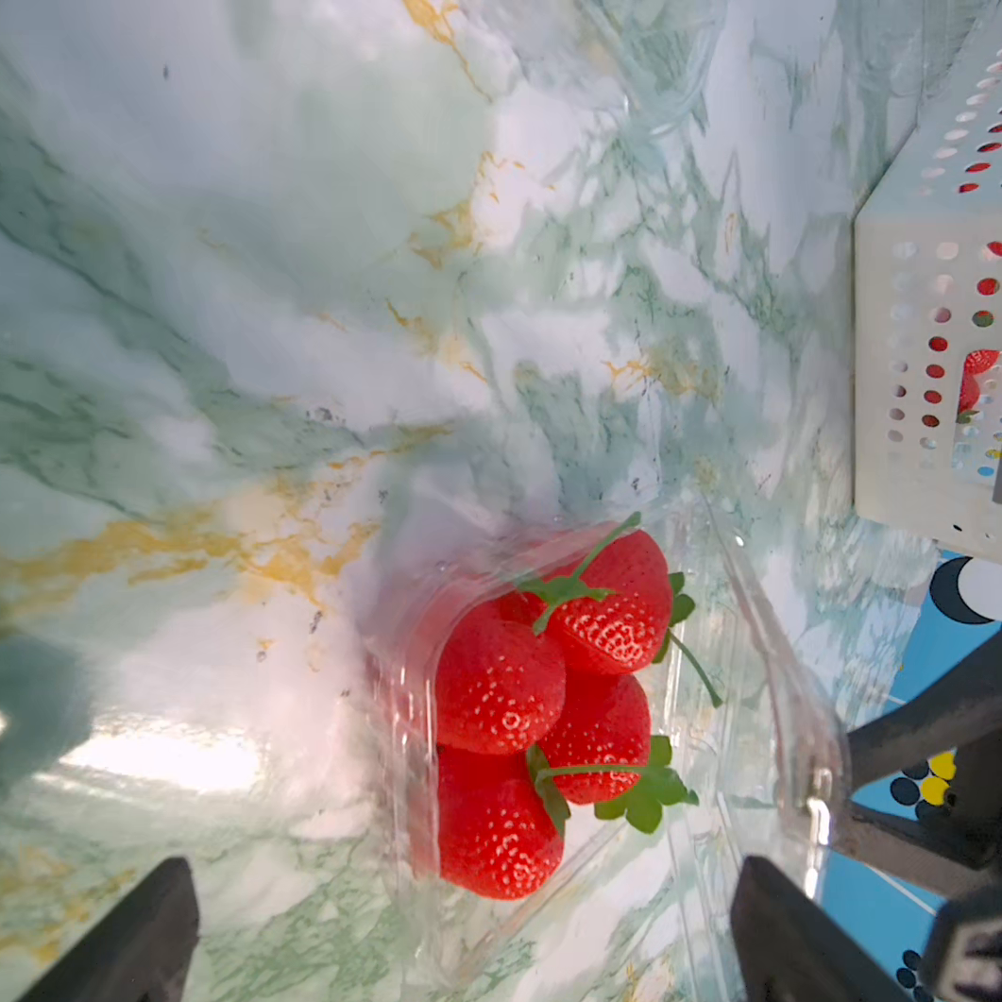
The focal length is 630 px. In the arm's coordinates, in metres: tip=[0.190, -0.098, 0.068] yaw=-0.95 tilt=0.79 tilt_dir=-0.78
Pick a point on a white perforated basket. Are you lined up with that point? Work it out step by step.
White perforated basket: pixel (967, 246)
Spot straight below the gripper: (257, 719)
Gap right in the picture ~ 0.295 m
Gap up in the picture ~ 0.095 m
Picture right, in the arm's axes = (cos(yaw), sin(yaw)) = (cos(-0.95), sin(-0.95)) = (0.582, -0.813)
Picture up, in the arm's axes = (-sin(yaw), cos(yaw)) = (0.813, 0.582)
Move = gap right * picture right + gap up * picture up = 0.295 * (0.582, -0.813) + 0.095 * (0.813, 0.582) = (0.249, -0.185) m
Goal = tip + move = (0.190, -0.098) + (0.249, -0.185) = (0.439, -0.283) m
Length of the move = sqrt(0.249**2 + (-0.185)**2) = 0.310 m
Lined up (within 0.02 m)? 0.310 >= 0.02, so no
